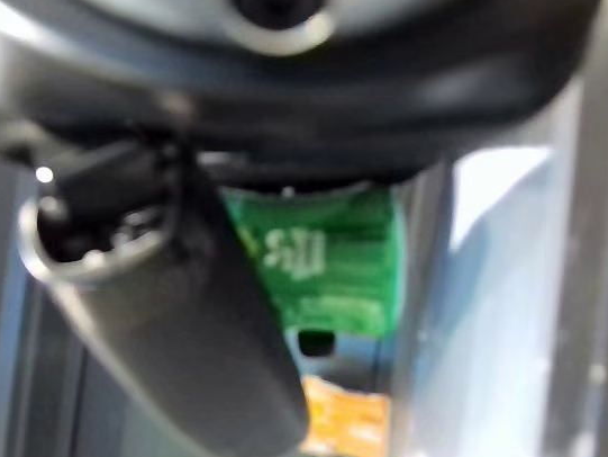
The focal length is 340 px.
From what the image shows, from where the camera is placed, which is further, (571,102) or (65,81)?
(571,102)

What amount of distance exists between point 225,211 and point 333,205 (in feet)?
0.095

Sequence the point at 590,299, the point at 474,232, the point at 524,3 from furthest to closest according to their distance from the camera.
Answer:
the point at 474,232
the point at 590,299
the point at 524,3

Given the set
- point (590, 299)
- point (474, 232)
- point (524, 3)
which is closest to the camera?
point (524, 3)

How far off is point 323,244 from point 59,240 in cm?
5.1

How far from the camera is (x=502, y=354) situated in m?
0.085

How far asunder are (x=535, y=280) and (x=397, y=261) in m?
0.032

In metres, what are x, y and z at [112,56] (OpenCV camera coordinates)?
(-0.024, -0.022, 0.046)

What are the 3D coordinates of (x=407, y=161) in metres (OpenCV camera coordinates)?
(0.019, -0.012, 0.064)

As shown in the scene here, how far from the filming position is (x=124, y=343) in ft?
0.177

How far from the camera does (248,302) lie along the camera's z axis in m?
0.060

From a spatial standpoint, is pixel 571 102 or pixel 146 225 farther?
pixel 571 102

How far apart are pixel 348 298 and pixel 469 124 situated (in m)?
0.048

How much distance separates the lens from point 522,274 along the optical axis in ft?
0.271

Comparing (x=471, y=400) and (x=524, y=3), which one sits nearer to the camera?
(x=524, y=3)

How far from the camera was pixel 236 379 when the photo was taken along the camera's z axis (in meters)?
0.062

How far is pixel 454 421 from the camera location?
0.345 feet

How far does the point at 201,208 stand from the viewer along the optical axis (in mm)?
55

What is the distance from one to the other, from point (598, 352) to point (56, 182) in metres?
0.108

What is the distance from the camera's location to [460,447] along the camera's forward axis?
0.099 m

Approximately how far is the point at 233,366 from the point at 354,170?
1.74 inches

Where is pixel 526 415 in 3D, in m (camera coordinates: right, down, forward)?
(0.052, 0.044, 0.075)

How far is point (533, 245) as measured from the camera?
80 millimetres
